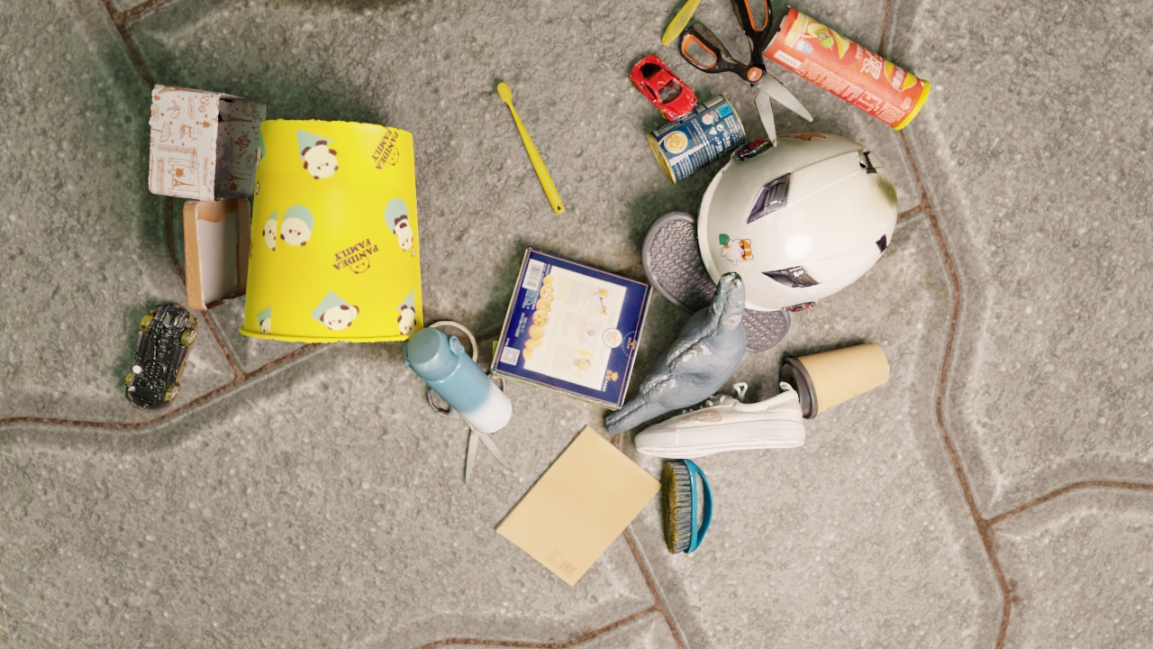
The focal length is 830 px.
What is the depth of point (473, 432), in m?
1.19
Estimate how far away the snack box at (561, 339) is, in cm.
111.9
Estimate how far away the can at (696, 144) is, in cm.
109.1
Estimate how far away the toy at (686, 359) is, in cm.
109.1
